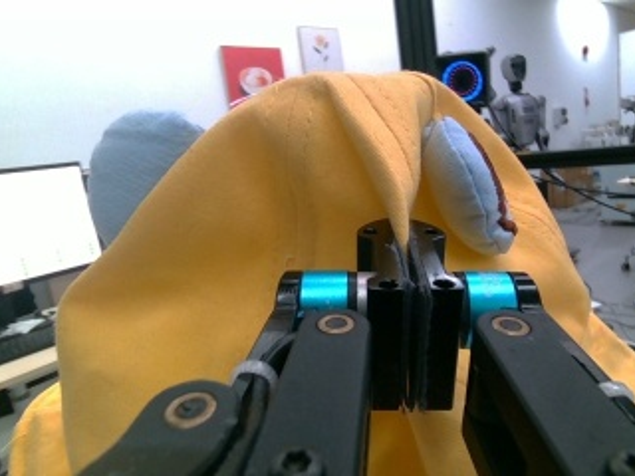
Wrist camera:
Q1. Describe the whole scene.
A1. In the foreground, black gripper jaws hold up a fold of yellow cloth that fills much of the view, with pale blue padded pieces on either side. Behind it are a lit monitor on the left, two pictures on a white wall, and a humanoid-looking robot on the right. The room looks like a lab or workspace.

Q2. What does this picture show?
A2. A black robotic gripper with blue-green bands is pinching a piece of yellow fabric that has light blue padded parts, in an indoor room.

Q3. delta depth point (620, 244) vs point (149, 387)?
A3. Something like 3210 millimeters.

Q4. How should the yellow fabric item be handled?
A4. Pinch a fold of the cloth firmly and move it slowly so it doesn't slip or snag.

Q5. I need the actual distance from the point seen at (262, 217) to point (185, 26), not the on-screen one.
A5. Around 3231 millimeters.

